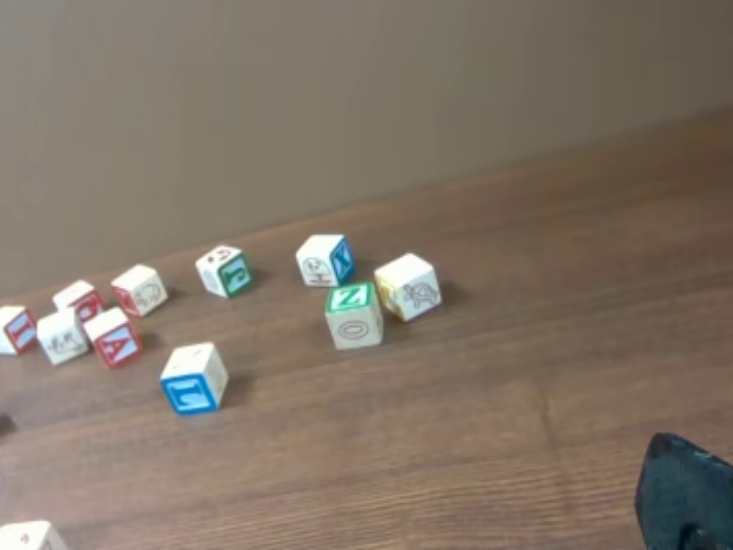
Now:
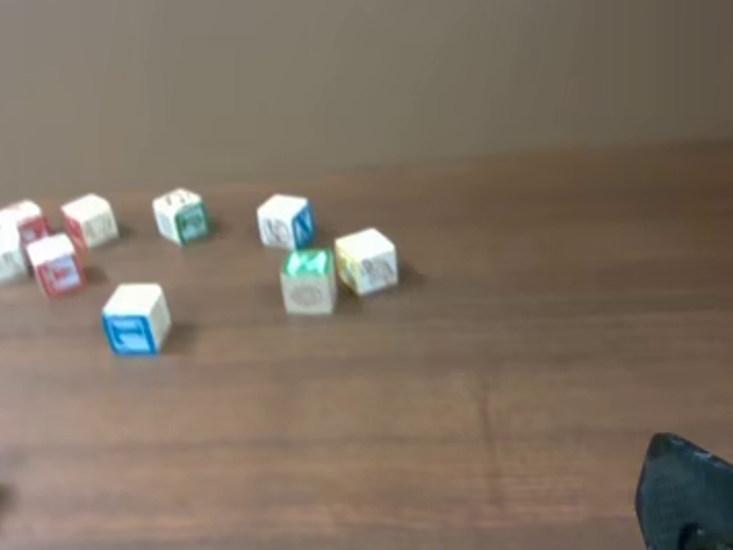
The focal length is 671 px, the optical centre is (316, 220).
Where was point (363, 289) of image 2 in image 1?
[409, 314]
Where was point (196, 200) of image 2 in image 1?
[237, 254]
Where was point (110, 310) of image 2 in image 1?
[168, 373]
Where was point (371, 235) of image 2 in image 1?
[409, 260]
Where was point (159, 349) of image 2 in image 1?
[219, 404]
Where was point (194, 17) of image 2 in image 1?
[207, 79]
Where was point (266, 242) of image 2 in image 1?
[309, 282]
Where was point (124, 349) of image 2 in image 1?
[186, 409]
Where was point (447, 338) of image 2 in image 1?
[499, 350]
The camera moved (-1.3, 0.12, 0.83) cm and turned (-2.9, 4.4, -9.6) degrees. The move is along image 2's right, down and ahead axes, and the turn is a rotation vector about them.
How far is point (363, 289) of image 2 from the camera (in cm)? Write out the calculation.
Same point in image 1: (409, 314)
Lens distortion: small
With the camera's turn undone = (409, 314) rotated by (2.9, -4.4, 9.6) degrees = (343, 289)
Parallax in x = 343 - 363 = -20 px
Pixels from centre = 343 - 316 = 27 px
Depth = (focal length * move right - pixels from centre * move ahead) / parallax = (671 * (-1.3) - 27 * 0.83) / (-20) = (-872.3 - 22.41) / (-20) = -894.71 / (-20) = 44.7 cm
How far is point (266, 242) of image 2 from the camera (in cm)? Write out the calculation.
Same point in image 1: (309, 282)
Lens distortion: small
With the camera's turn undone = (309, 282) rotated by (2.9, -4.4, 9.6) degrees = (250, 242)
Parallax in x = 250 - 266 = -16 px
Pixels from centre = 250 - 316 = -66 px
Depth = (focal length * move right - pixels from centre * move ahead) / parallax = (671 * (-1.3) - (-66) * 0.83) / (-16) = (-872.3 - (-54.78)) / (-16) = -817.52 / (-16) = 51.1 cm
